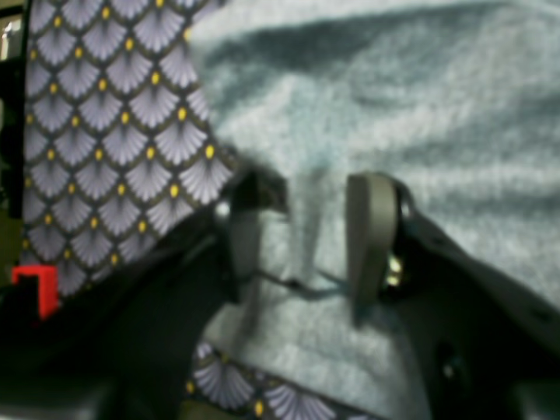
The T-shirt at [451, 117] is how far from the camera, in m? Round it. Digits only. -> 0.10
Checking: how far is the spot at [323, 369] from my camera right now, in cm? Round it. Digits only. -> 13
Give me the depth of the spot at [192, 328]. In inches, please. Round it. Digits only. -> 3
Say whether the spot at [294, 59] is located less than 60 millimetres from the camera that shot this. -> no
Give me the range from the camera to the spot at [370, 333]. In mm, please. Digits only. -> 125
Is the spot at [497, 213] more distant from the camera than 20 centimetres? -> no
